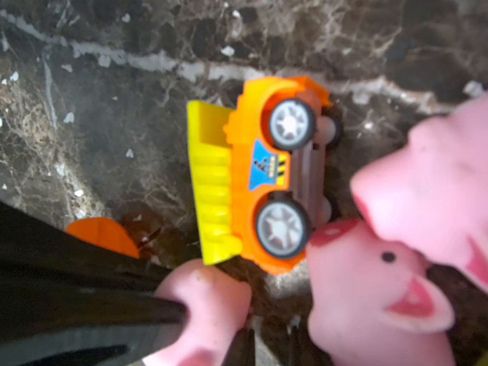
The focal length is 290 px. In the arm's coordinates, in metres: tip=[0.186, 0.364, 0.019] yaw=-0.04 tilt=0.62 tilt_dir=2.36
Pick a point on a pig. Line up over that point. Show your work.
Pig: pixel (209, 311)
Going straight down, the gripper lands at: (278, 328)
Offset right in the image ≈ -0.013 m
Offset up in the image ≈ 0.013 m
Image right, in the arm's axes = (cos(yaw), sin(yaw)) = (cos(-0.04), sin(-0.04)) = (0.999, -0.040)
Image up, in the arm's axes = (-sin(yaw), cos(yaw)) = (0.040, 0.999)
Move = offset right * image right + offset up * image up = -0.013 * (0.999, -0.040) + 0.013 * (0.040, 0.999) = (-0.012, 0.014) m
Goal = tip + move = (0.186, 0.364) + (-0.012, 0.014) = (0.174, 0.378) m
Distance to move = sqrt((-0.012)^2 + 0.014^2) = 0.018 m
Lined up already (within 0.02 m)? 0.018 < 0.02, so yes
